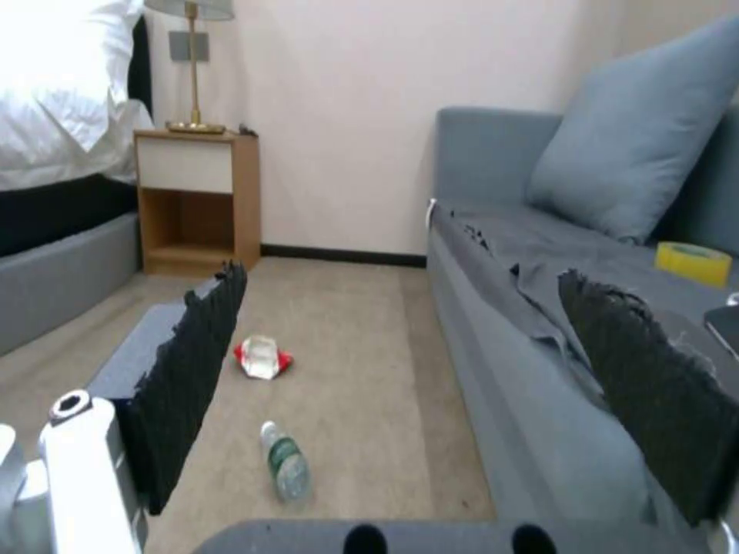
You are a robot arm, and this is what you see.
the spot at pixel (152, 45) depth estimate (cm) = 170.9
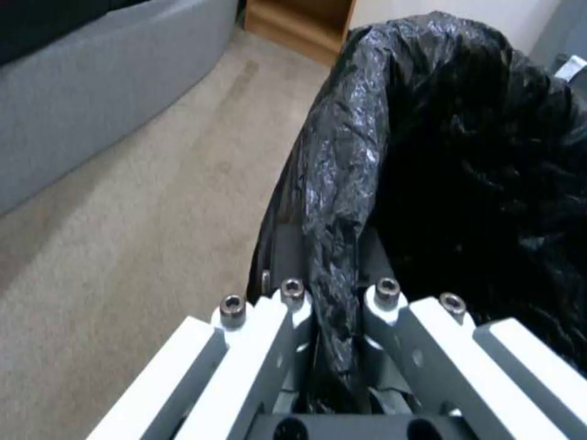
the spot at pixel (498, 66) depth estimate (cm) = 16.1
